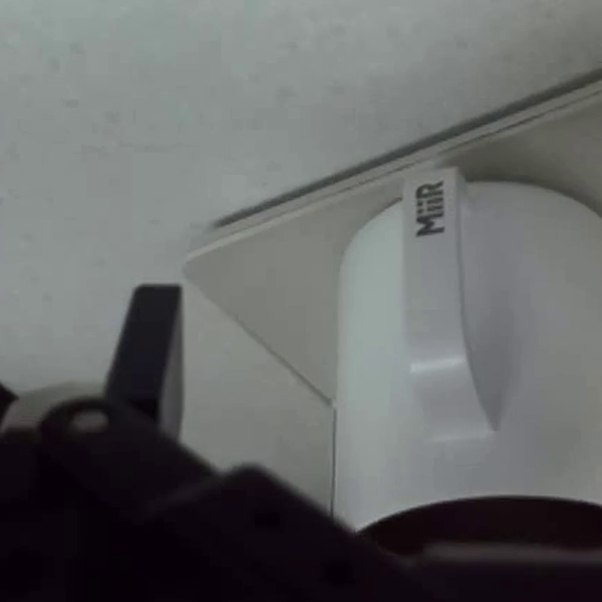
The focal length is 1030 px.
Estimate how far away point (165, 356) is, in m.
0.134
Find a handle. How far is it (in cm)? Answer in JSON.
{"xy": [450, 395], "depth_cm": 22.3}
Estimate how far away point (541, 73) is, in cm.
28.7
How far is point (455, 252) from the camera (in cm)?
23.2
